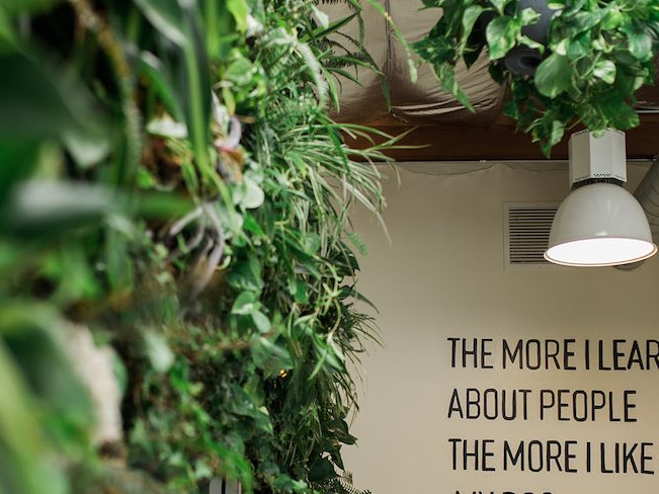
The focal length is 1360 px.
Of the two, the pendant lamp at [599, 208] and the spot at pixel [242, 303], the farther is the pendant lamp at [599, 208].
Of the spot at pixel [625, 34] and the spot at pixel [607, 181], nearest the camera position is the spot at pixel [625, 34].
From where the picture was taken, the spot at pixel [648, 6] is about 2.9 metres away.
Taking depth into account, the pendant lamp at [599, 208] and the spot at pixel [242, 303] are 2.6 metres apart.
